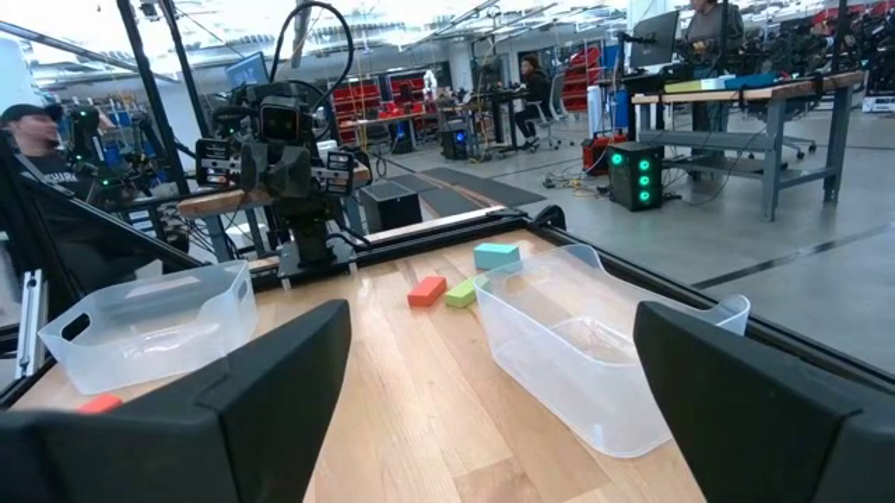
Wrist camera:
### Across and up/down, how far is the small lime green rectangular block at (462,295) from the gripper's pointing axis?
Right: 0.8 centimeters and down: 19.3 centimeters.

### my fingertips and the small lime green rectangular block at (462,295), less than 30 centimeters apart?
No.

